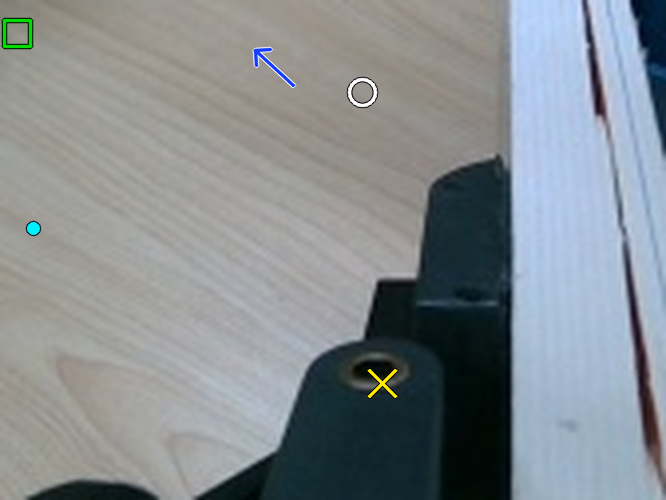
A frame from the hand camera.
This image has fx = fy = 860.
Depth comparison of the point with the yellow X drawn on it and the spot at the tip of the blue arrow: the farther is the spot at the tip of the blue arrow.
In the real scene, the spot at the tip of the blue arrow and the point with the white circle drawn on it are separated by 6.5 centimetres, point to point.
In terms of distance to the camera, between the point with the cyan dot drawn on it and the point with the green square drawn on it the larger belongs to the point with the green square drawn on it.
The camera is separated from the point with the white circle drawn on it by 38.4 centimetres.
